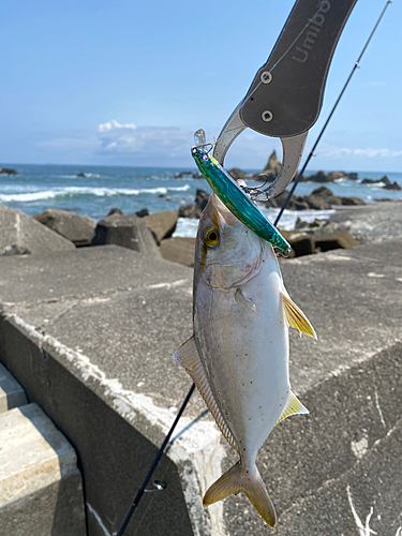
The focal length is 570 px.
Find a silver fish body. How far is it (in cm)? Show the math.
Pixel: (239, 345)
Endpoints: (213, 194), (271, 525)
Size in pixels = sqrt((271 - 213)**2 + (525 - 194)**2) = 336 px
True size ~ 26.8 cm
Depth = focal length * true size / size in pixels = 570 * 26.8 / 336 = 45.5 cm
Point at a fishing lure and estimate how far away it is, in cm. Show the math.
Pixel: (237, 198)
Endpoints: (192, 148), (285, 252)
Size in pixels = sqrt((285 - 192)**2 + (252 - 148)**2) = 140 px
True size ~ 10.4 cm
Depth = focal length * true size / size in pixels = 570 * 10.4 / 140 = 42.3 cm
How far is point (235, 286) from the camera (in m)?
0.45
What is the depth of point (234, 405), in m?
0.47
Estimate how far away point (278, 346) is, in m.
0.45
